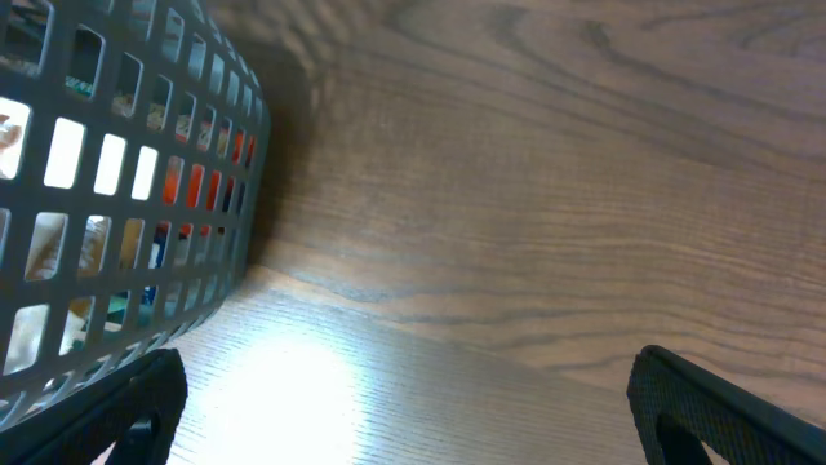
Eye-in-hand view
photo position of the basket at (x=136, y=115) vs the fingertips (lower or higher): Higher.
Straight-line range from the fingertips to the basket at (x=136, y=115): 7.0 inches.
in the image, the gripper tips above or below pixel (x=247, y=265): Below.
